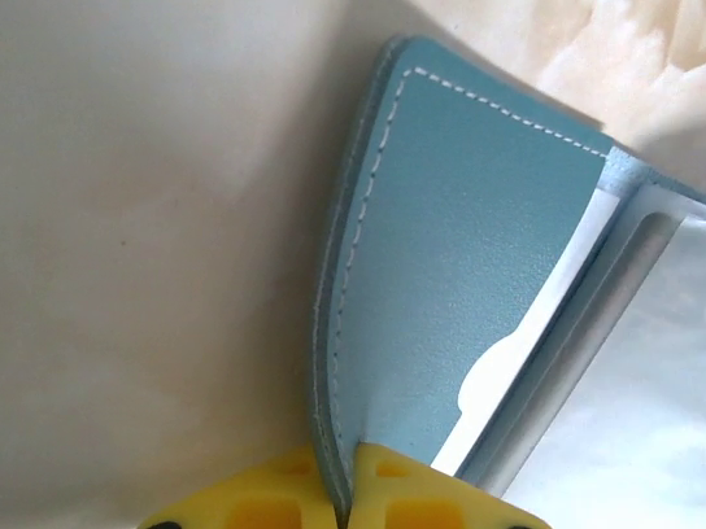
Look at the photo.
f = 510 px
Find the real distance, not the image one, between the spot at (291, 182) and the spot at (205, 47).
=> 1.9 centimetres.
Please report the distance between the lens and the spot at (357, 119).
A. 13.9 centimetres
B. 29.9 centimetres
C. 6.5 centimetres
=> C
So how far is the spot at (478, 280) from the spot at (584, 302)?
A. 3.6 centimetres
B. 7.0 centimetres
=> A
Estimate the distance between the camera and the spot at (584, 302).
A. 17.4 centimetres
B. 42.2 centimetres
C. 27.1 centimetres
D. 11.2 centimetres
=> D
